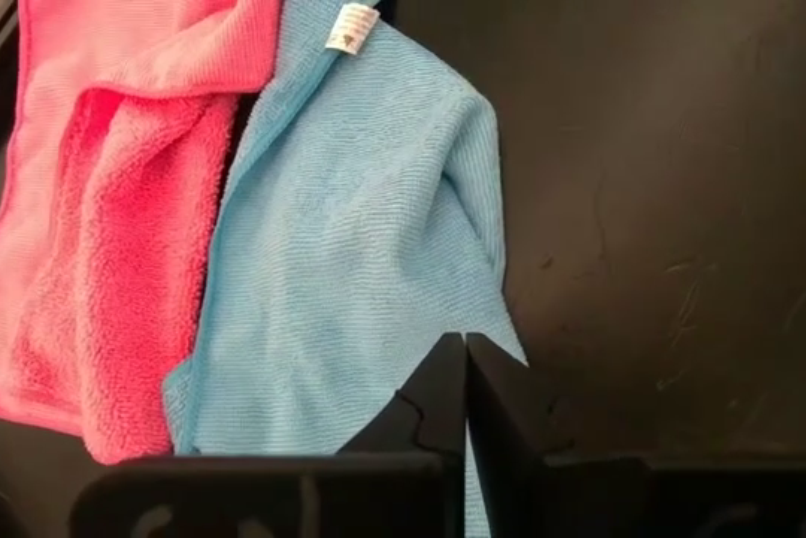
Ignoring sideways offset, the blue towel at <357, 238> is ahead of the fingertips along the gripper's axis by 8.1 cm.
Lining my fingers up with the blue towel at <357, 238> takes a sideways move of 3.4 cm left.
